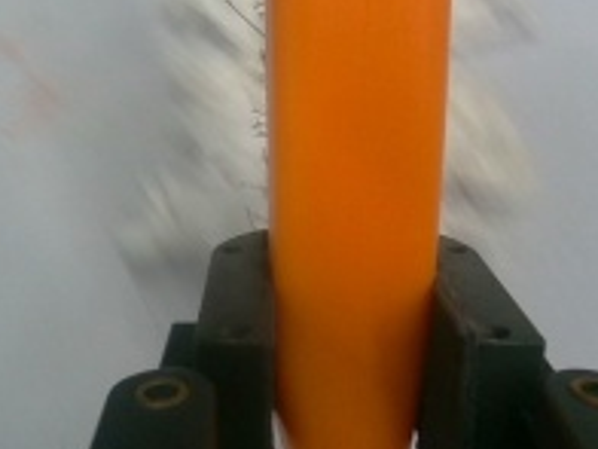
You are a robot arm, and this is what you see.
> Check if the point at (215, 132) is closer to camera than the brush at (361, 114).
No
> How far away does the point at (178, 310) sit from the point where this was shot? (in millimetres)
225 mm
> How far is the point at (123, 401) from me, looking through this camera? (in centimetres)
7 cm
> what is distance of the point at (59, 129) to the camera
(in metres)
0.25 m
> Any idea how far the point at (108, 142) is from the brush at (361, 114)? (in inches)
7 in
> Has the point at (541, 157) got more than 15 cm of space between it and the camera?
Yes
